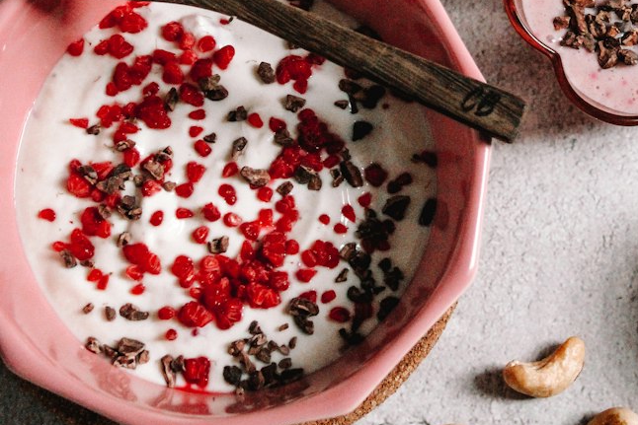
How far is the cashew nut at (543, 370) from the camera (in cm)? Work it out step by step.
Edges: (504, 382), (584, 349)
True span: about 2.9 cm
Apparent span = sqrt((584 - 504)^2 + (382 - 349)^2) = 87 px
Focal length: about 2190 px
Distance = focal length * true span / apparent span = 2190 * 2.9 / 87 = 73.0 cm
